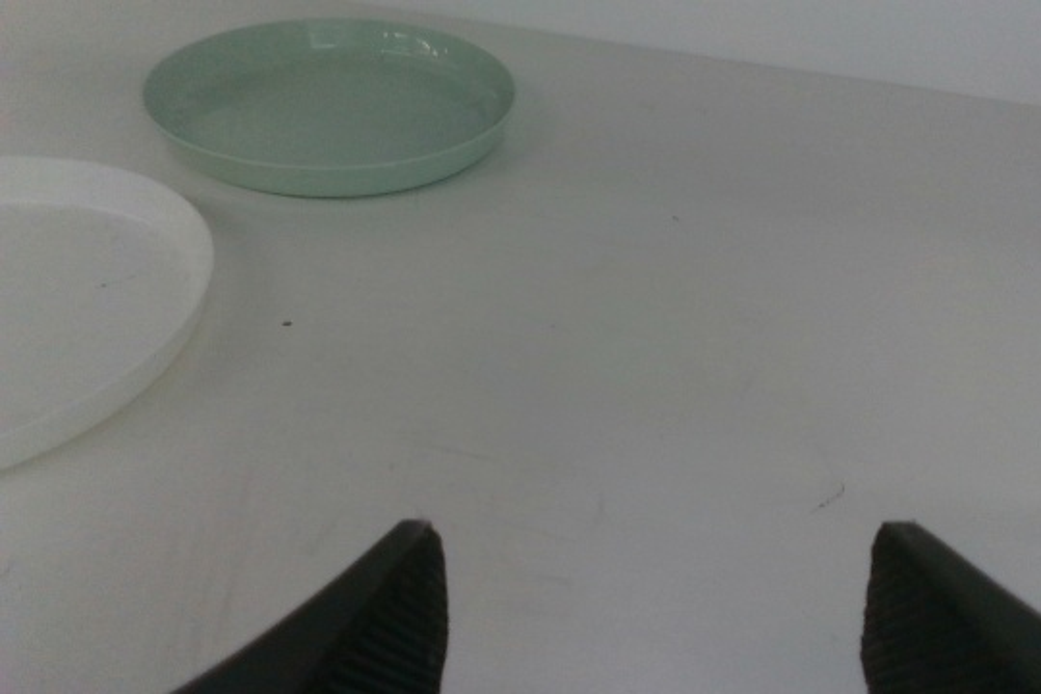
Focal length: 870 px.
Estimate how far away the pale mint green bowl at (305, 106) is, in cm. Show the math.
Real span ≈ 17.9 cm
Edges: (147, 107), (509, 107)
Span in the image = 509 − 147 = 362 px
Distance = focal length × real span ÷ span in the image = 870 × 17.9 ÷ 362 = 43.0 cm
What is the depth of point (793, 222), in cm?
43.6
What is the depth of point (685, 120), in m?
0.52
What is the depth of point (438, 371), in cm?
32.6
